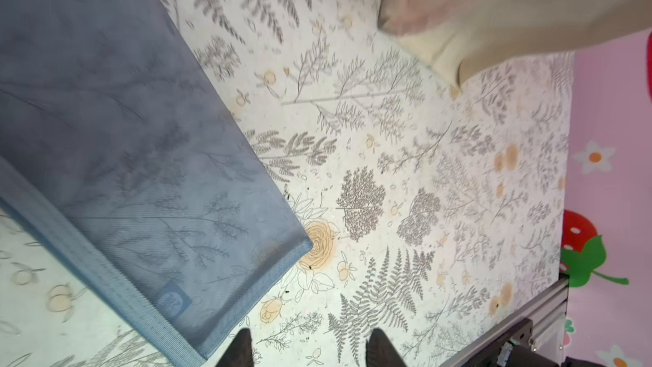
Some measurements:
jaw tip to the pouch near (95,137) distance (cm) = 14.5
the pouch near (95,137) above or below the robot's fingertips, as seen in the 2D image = above
